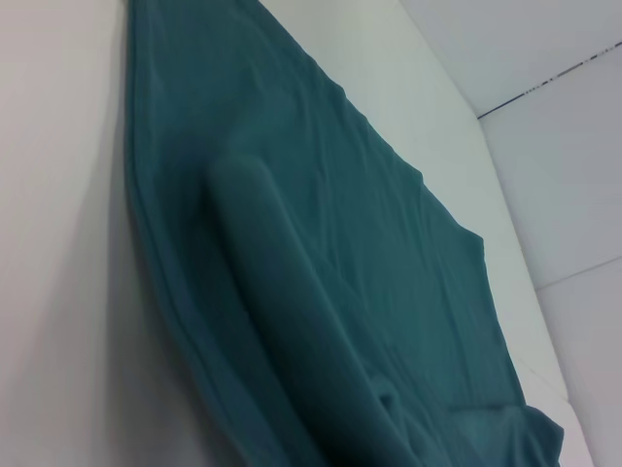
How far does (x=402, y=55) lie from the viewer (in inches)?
32.29

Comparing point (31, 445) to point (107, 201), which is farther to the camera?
point (107, 201)

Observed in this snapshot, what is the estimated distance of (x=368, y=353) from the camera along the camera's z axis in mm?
369

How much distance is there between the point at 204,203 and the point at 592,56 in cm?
101.1

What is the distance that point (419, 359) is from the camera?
0.43 metres

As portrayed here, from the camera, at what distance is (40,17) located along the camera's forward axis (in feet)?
0.82

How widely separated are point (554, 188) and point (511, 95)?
0.704 ft

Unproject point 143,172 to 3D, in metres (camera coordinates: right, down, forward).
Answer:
(-0.069, -0.028, 0.254)

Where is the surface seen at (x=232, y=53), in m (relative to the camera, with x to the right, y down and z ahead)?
(-0.046, -0.118, 0.380)

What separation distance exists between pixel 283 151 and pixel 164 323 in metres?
0.18

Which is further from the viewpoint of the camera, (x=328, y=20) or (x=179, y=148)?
(x=328, y=20)

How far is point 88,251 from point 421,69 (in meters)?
0.76

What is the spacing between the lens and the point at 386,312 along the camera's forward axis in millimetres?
416

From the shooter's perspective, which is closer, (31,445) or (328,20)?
(31,445)

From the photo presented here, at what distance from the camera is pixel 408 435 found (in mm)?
366

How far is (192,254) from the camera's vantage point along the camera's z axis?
26.0cm

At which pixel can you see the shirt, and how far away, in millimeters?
(321,242), 375 millimeters

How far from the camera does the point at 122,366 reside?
21.1 centimetres
